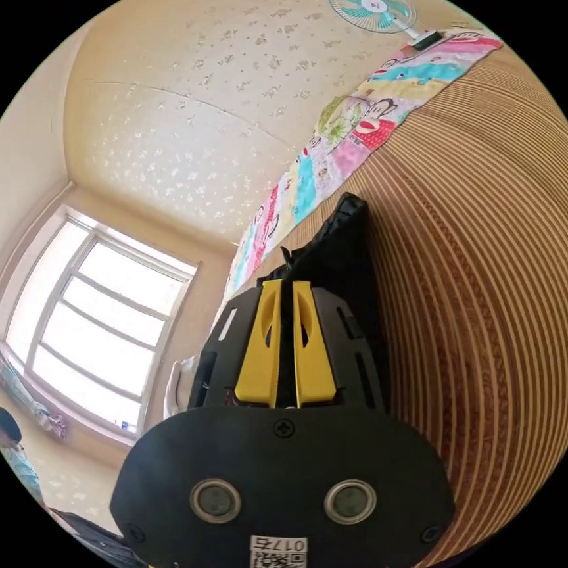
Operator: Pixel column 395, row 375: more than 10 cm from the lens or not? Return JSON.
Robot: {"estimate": true}
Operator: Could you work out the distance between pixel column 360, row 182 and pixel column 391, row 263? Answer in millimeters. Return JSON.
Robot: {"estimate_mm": 275}
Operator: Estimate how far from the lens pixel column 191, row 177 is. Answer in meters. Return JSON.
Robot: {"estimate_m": 1.377}
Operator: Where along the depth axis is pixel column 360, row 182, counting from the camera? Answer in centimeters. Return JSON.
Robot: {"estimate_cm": 41.3}
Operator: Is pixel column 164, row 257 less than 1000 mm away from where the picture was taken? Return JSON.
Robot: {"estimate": false}
